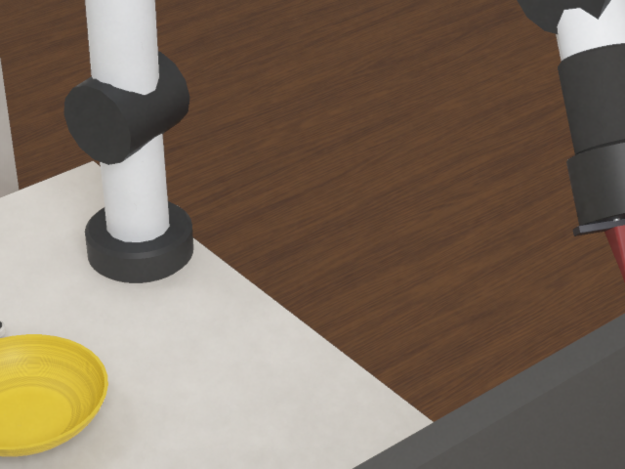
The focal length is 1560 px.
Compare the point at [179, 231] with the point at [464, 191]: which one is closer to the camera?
point at [179, 231]

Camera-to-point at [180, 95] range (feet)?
4.6

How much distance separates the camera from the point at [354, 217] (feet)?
10.4

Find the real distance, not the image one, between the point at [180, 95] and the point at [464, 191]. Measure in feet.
6.1

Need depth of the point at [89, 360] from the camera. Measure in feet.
4.4

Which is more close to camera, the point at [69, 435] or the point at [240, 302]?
point at [69, 435]

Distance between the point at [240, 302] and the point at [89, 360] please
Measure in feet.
0.6

